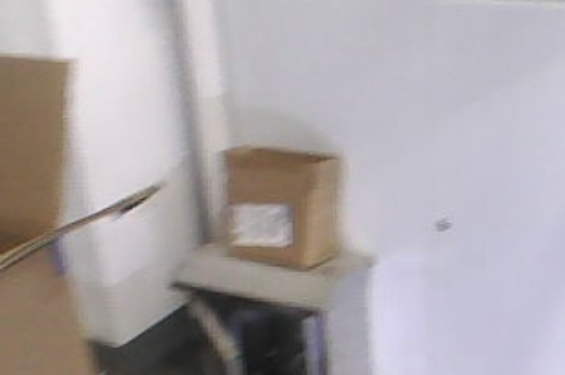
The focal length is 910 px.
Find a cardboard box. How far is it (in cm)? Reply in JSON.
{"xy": [284, 193], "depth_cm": 160.5}
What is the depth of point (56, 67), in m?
1.106
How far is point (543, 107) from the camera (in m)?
1.393
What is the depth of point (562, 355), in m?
1.587
